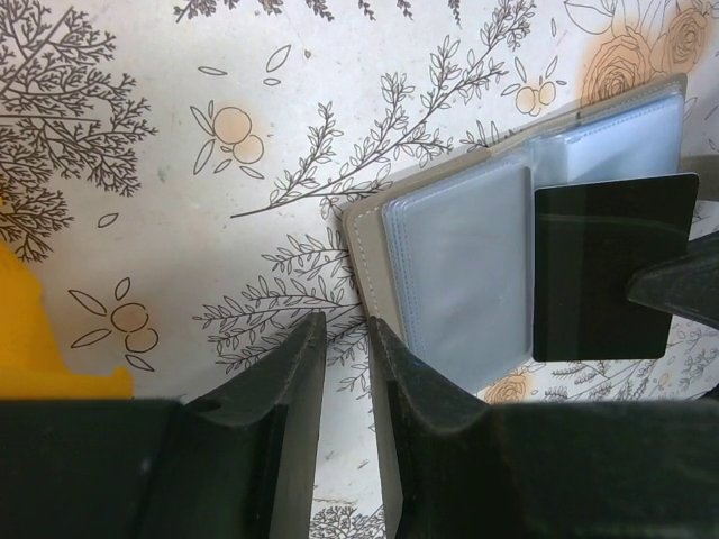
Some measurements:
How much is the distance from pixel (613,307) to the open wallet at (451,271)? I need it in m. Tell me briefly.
Around 0.078 meters.
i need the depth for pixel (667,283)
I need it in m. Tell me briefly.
I'd say 0.165 meters.
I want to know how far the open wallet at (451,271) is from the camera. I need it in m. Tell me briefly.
About 0.158 meters.
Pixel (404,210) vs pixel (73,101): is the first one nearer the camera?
No.
